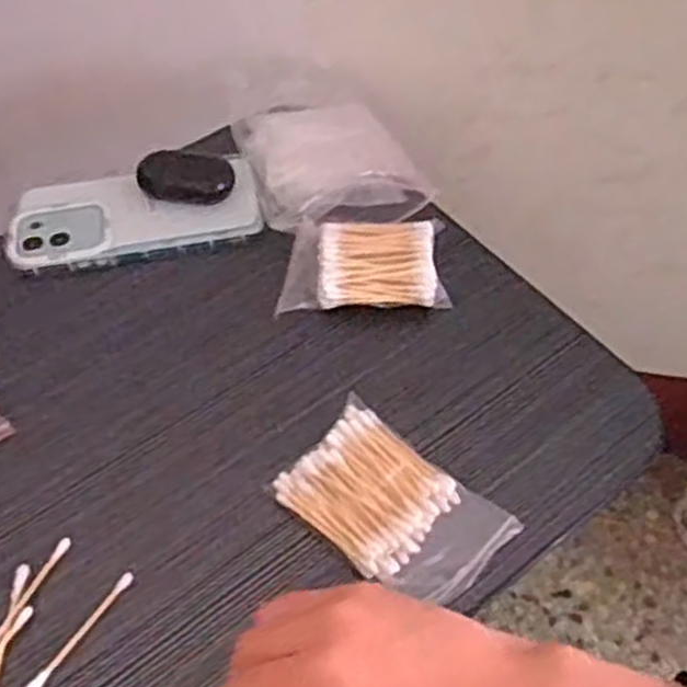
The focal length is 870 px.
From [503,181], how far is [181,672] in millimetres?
489

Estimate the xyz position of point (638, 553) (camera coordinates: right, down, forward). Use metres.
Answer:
(0.335, 0.238, 0.981)

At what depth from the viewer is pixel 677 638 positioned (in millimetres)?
918

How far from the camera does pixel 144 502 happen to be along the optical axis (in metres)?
0.481

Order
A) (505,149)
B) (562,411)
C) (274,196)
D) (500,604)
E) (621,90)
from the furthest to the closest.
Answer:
(500,604) → (505,149) → (621,90) → (274,196) → (562,411)

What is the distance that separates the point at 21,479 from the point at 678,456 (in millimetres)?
768

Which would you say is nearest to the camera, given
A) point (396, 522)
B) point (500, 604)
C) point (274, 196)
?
point (396, 522)

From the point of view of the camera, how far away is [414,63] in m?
0.667

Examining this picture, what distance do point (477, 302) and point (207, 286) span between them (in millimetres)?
172

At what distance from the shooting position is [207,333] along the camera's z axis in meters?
0.542

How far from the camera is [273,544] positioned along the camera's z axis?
1.520 feet

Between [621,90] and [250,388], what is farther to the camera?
[621,90]

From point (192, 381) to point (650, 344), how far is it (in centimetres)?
55.0

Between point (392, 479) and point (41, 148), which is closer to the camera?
point (392, 479)

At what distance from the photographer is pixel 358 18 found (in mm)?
641

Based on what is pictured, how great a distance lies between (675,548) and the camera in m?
0.980

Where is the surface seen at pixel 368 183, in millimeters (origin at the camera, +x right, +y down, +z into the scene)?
(17, -110, 595)

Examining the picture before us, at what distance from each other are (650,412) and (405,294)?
0.526ft

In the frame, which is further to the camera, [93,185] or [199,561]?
[93,185]

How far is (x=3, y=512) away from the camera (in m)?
0.476

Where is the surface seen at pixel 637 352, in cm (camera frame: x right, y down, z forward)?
(30.8, 0.9, 90.2)

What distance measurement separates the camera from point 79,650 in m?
0.433

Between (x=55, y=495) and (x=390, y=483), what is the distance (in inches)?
7.16
